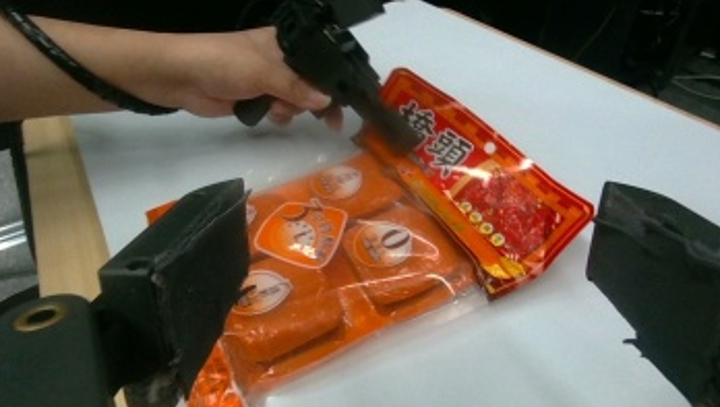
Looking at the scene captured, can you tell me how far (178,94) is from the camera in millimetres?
342

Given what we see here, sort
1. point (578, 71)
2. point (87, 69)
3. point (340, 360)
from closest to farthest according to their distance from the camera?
point (340, 360) < point (87, 69) < point (578, 71)

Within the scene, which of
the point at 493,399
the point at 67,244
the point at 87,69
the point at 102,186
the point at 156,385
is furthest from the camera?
the point at 102,186

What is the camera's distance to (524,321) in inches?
10.39

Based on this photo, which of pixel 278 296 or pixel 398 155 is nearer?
pixel 278 296

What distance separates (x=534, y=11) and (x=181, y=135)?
146.2 cm

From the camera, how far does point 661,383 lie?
0.233 meters

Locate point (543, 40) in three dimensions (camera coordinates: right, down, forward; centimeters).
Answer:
(65.2, -58.1, 155.3)

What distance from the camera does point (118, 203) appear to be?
35.3 cm

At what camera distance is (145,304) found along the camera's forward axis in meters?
0.067

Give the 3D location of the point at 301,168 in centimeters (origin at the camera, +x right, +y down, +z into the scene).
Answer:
(-4.9, -3.0, 37.7)

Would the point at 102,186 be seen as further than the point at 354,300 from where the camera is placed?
Yes

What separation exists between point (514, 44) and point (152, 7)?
925mm

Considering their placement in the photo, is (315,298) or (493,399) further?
(315,298)

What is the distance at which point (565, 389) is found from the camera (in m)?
0.233

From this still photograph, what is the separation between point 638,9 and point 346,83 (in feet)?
4.959

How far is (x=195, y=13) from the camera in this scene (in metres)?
1.152

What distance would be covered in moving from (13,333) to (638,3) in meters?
1.723

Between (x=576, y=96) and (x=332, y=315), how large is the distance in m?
0.356

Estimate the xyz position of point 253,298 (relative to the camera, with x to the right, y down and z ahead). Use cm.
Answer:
(-6.0, 5.3, 25.8)

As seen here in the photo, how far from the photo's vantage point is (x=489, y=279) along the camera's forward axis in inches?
10.56

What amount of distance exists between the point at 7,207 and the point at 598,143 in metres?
1.530

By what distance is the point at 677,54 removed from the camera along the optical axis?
4.723 ft
